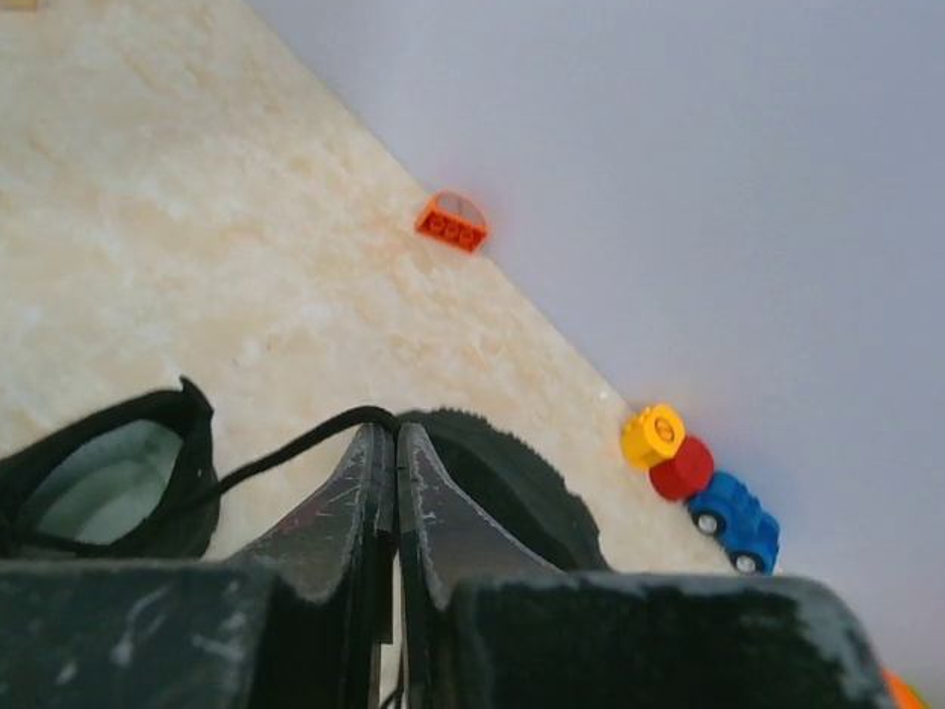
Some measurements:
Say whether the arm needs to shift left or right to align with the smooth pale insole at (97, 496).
It's left for the smooth pale insole at (97, 496).
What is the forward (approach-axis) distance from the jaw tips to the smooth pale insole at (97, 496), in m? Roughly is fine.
About 0.06 m, forward only.
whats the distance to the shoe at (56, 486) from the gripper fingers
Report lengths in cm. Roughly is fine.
Approximately 20 cm.
